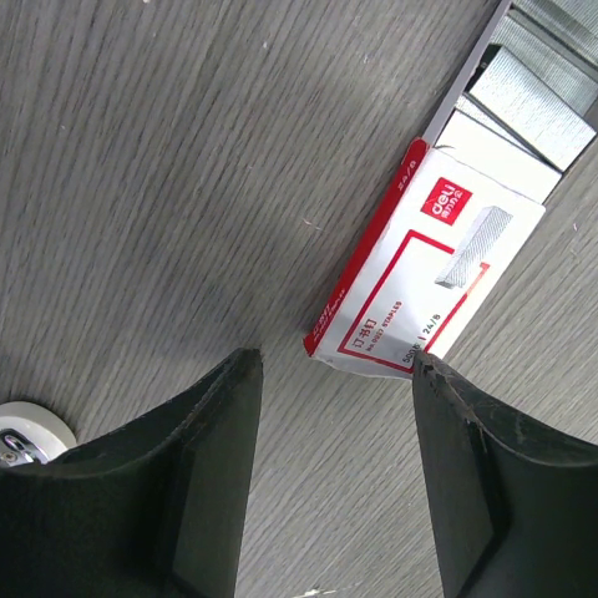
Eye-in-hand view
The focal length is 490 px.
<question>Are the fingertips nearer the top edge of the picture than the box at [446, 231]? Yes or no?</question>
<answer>No.</answer>
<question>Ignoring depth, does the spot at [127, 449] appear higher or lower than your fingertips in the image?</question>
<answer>Lower.</answer>
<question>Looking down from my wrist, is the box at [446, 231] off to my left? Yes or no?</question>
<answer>No.</answer>
